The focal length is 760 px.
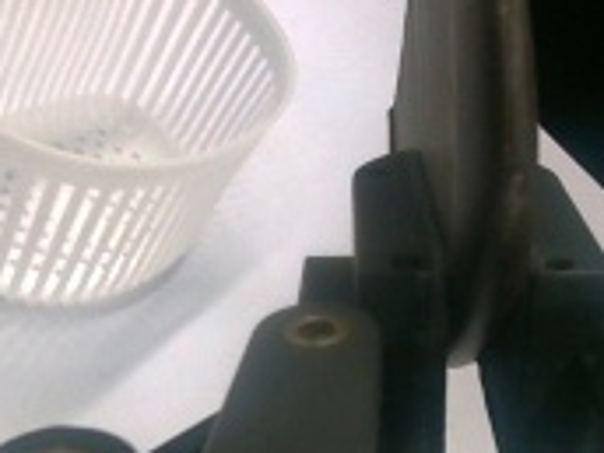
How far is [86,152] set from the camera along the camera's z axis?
354mm

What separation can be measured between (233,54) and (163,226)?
0.292ft

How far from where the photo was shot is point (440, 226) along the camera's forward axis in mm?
95

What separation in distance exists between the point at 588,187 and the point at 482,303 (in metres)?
0.52

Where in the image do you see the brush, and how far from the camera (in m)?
[461, 117], 0.085 m

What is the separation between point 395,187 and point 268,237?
10.58 inches

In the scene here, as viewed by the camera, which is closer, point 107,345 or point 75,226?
point 75,226

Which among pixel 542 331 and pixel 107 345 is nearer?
pixel 542 331

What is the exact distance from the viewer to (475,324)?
0.292ft

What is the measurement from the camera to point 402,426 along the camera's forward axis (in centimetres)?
8.8

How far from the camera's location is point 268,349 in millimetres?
80

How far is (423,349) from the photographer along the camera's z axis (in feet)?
0.28

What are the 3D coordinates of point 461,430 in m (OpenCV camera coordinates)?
(0.078, 0.099, 0.359)

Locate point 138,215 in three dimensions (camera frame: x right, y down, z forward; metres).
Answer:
(-0.053, -0.003, 0.261)

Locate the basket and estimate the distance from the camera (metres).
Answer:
[86,135], 0.359 metres

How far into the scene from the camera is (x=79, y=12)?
0.31 meters

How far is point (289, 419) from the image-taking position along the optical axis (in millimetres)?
69

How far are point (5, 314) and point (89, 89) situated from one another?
0.12m

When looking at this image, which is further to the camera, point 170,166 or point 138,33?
point 138,33
